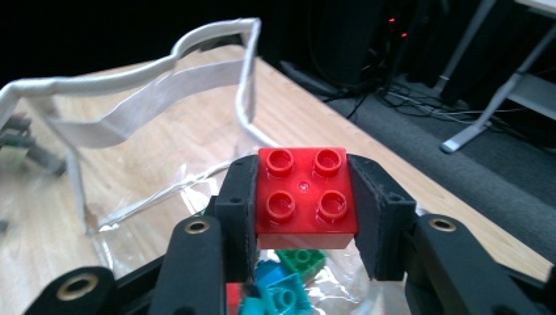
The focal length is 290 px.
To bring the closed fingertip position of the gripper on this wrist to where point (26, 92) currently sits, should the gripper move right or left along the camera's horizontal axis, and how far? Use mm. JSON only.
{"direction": "left", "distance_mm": 135}

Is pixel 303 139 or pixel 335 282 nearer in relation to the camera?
pixel 335 282

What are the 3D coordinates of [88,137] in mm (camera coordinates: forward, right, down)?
(186, -124, -14)

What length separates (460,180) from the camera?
1.36 meters

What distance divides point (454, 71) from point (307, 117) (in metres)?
1.72

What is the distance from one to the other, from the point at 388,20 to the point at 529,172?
43.37 inches

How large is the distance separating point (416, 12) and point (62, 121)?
1.48 meters

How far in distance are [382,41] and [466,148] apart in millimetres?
778

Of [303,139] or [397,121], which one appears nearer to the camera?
[303,139]

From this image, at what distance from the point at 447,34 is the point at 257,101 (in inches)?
70.26

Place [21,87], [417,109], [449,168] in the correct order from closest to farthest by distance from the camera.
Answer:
[21,87] → [449,168] → [417,109]

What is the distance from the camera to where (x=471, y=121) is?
5.665 ft

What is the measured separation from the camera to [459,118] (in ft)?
5.66

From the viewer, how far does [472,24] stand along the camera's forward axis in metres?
1.65

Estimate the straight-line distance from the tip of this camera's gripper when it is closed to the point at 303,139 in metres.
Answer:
0.34

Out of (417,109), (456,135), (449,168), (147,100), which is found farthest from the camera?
(417,109)

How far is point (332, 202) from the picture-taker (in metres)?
0.09

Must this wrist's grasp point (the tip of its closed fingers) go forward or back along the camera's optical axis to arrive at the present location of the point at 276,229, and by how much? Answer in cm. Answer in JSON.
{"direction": "back", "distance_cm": 2.8}

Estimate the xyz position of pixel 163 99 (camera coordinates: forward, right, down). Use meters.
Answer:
(0.245, -0.098, -0.051)

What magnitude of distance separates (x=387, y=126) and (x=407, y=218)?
1651mm

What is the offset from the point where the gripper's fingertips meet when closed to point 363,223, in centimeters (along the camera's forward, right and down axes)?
(-3.3, 1.5, 1.0)

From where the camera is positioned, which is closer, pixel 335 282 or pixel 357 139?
pixel 335 282

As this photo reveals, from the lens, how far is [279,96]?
0.53m

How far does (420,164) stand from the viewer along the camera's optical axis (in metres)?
1.41

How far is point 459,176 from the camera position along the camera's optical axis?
1.38 metres

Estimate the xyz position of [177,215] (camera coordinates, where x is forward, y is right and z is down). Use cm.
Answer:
(32.9, -11.5, 6.6)

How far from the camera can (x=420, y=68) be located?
194.6cm
